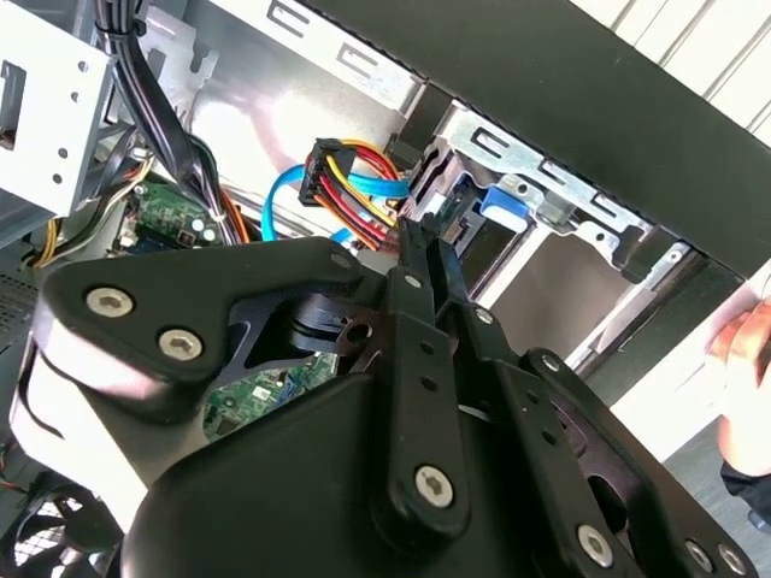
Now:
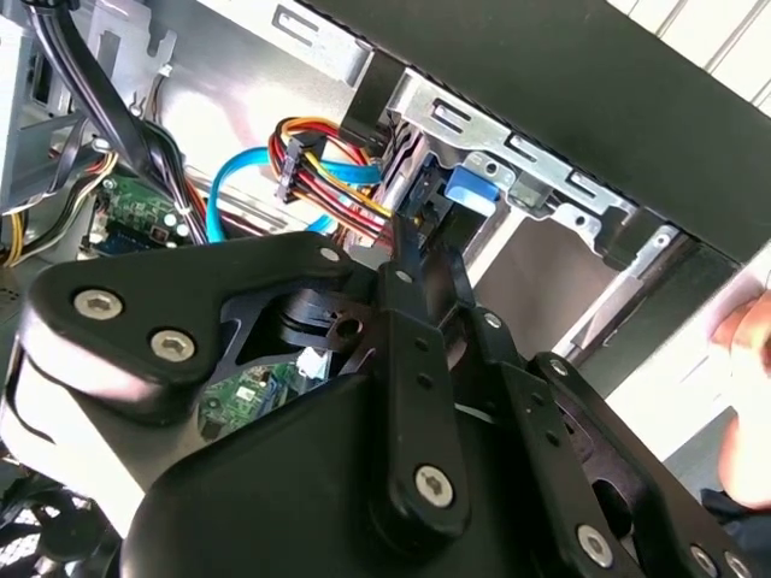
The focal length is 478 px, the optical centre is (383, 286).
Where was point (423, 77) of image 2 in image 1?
[467, 108]
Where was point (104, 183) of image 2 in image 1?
[135, 189]
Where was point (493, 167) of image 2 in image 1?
[524, 188]
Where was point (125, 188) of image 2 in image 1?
[155, 194]
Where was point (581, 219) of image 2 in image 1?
[601, 236]
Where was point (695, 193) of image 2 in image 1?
[706, 215]
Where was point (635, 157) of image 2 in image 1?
[653, 182]
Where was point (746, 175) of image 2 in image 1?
[751, 200]
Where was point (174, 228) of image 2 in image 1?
[200, 232]
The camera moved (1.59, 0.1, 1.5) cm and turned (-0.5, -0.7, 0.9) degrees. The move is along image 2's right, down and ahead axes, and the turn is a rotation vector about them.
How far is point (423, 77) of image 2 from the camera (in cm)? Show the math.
Match in image 1: (467, 108)
Lens distortion: small
With the camera's turn undone = (467, 108) rotated by (0.5, 0.7, -0.9) degrees = (470, 101)
Parallax in x = 470 - 423 = 47 px
Pixels from centre = 470 - 383 = 87 px
Depth = (focal length * move right - pixels from centre * move ahead) / parallax = (478 * 1.59 - 87 * 1.5) / 47 = (760.02 - 130.5) / 47 = 629.52 / 47 = 13.4 cm
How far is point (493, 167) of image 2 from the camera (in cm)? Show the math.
Match in image 1: (524, 188)
Lens distortion: small
With the camera's turn undone = (524, 188) rotated by (0.5, 0.7, -0.9) degrees = (529, 181)
Parallax in x = 529 - 493 = 36 px
Pixels from centre = 529 - 383 = 146 px
Depth = (focal length * move right - pixels from centre * move ahead) / parallax = (478 * 1.59 - 146 * 1.5) / 36 = (760.02 - 219) / 36 = 541.02 / 36 = 15.0 cm
